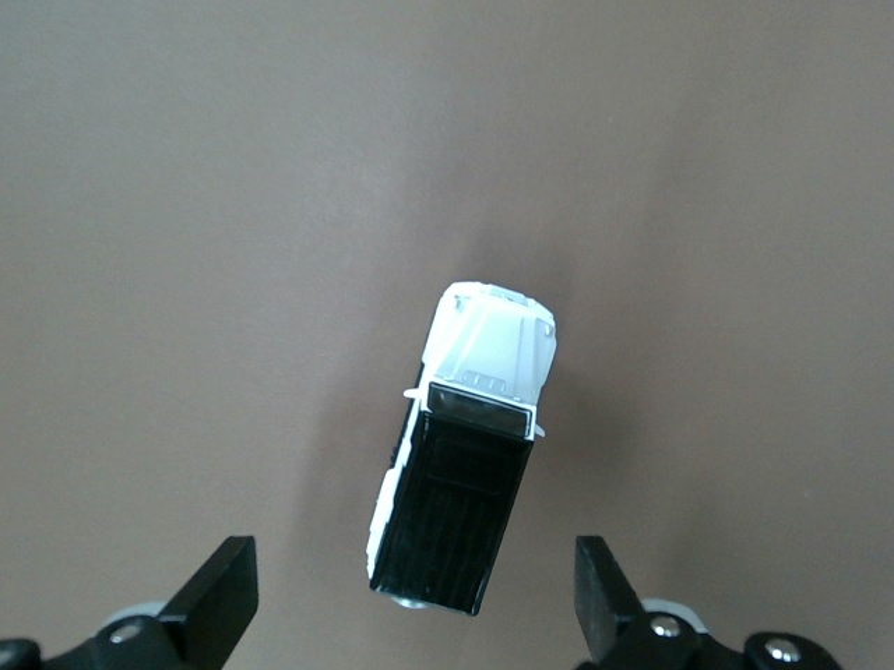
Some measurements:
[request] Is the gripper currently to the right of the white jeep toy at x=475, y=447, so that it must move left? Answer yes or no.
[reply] no
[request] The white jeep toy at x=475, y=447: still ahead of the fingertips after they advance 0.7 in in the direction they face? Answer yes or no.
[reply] yes
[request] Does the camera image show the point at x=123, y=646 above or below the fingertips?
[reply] below
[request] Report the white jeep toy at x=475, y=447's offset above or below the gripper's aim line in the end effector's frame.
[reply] 0.8 in up
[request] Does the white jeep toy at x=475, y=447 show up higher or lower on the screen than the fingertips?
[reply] higher
